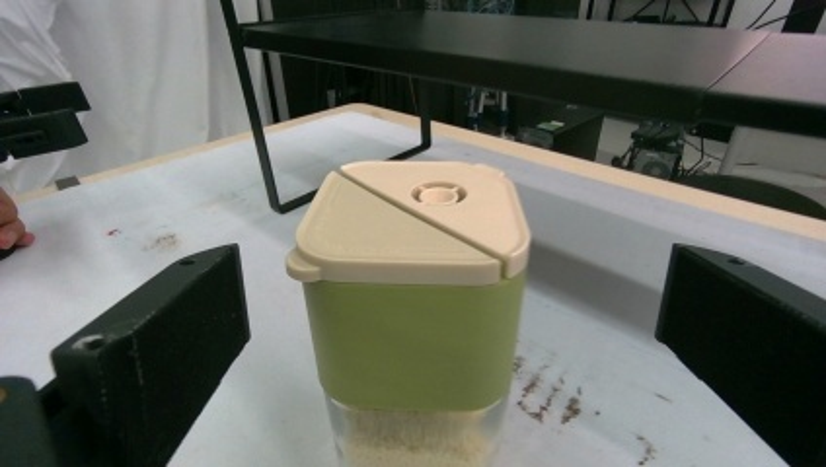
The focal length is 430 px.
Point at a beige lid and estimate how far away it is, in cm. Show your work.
Position in the image: (412, 222)
Endpoints: (301, 220), (525, 225)
Span in pixels = sqrt((525 - 301)**2 + (225 - 220)**2) = 224 px
Actual span ~ 5.9 cm
Distance from the camera = focal length * actual span / span in pixels = 430 * 5.9 / 224 = 11.3 cm
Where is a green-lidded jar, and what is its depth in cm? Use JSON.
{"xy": [408, 257], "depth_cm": 9.7}
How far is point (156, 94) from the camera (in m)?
1.51
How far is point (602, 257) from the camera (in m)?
0.31
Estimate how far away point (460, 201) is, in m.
0.12
